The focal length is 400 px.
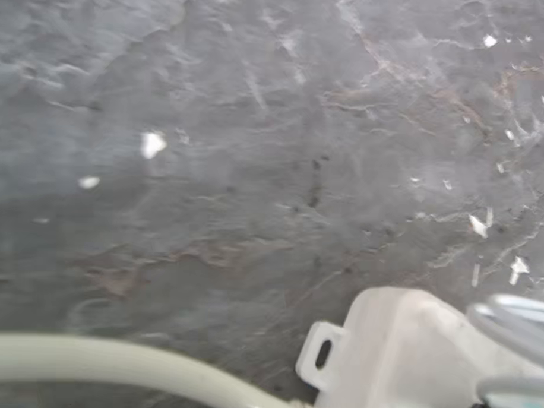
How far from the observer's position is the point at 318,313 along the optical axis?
0.12 meters

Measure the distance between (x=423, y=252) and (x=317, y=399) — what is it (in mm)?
57

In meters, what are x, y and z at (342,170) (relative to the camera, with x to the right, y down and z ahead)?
(0.023, -0.010, 0.125)

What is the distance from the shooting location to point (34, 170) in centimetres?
10.4

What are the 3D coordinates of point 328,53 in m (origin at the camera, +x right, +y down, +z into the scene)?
(0.019, -0.046, 0.131)

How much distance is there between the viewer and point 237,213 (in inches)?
4.49

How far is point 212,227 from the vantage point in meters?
0.11

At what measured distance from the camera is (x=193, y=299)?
10.8 centimetres

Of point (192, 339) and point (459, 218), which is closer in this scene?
point (192, 339)

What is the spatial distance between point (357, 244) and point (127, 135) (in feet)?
0.23

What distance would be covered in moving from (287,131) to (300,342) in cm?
5.8

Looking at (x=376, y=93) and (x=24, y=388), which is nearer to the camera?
(x=24, y=388)

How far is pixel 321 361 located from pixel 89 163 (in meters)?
0.07

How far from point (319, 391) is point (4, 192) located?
0.278 ft

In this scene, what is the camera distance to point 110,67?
11.2 cm

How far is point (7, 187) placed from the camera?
102 millimetres

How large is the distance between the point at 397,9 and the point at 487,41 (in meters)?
0.04

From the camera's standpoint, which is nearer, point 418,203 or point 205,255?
point 205,255

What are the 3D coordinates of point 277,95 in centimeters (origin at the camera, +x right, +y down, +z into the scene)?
(0.3, -3.1, 12.3)

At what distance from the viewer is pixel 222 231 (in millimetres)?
112

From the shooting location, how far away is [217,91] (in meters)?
0.12
